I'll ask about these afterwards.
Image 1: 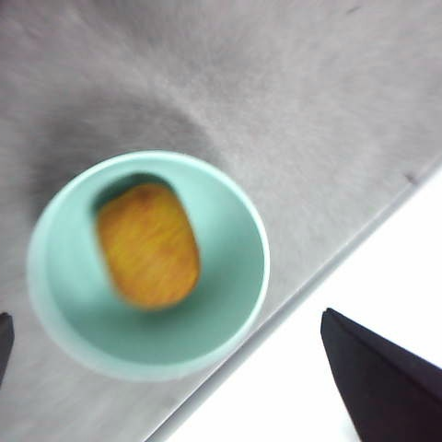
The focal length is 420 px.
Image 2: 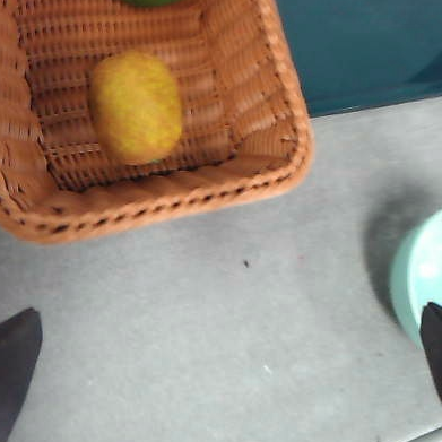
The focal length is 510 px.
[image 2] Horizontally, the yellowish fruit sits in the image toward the left.
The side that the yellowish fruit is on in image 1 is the left.
